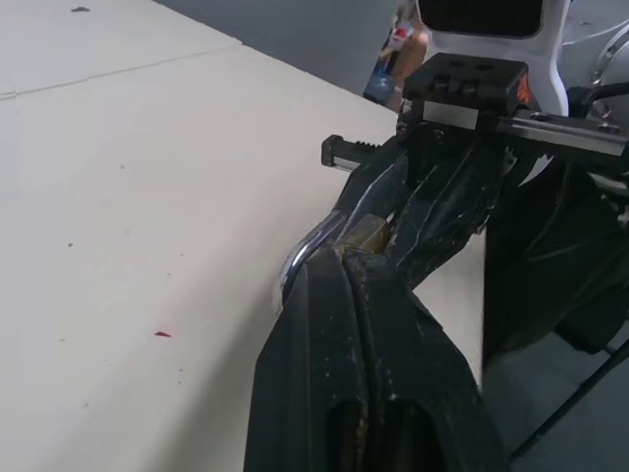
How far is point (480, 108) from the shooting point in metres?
0.14

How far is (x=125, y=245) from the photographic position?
9.67 inches

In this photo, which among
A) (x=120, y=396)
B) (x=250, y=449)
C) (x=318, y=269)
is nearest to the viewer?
(x=250, y=449)

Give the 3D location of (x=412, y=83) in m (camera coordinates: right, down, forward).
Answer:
(0.032, -0.050, 0.146)

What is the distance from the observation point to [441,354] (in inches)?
2.58

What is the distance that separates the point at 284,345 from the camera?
0.07 m

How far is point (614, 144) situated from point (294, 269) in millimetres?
99

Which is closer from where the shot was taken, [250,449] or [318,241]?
[250,449]

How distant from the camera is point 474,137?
0.474ft

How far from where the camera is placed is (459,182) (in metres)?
0.13

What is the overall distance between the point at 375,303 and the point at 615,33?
0.676 ft

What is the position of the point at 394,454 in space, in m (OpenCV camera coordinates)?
(0.011, 0.029, 0.060)

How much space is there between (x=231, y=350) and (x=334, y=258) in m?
0.14

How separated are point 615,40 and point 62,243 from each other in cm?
28.7

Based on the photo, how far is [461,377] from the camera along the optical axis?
0.207 ft

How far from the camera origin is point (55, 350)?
18.5cm

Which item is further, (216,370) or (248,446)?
(216,370)
